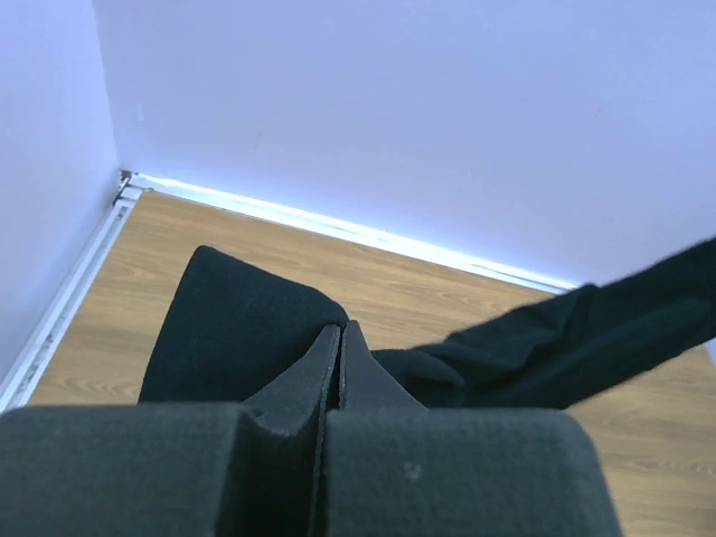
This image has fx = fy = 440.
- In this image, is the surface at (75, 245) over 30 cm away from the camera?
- yes
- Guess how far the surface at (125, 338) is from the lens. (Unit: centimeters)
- Its depth is about 53.8 cm.
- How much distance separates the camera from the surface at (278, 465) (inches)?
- Looks like 1.9 in.
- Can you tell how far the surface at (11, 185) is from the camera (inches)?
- Roughly 17.3 in from the viewpoint.
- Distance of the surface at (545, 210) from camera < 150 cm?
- yes
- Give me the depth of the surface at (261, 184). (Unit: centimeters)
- Estimated at 71.3 cm.
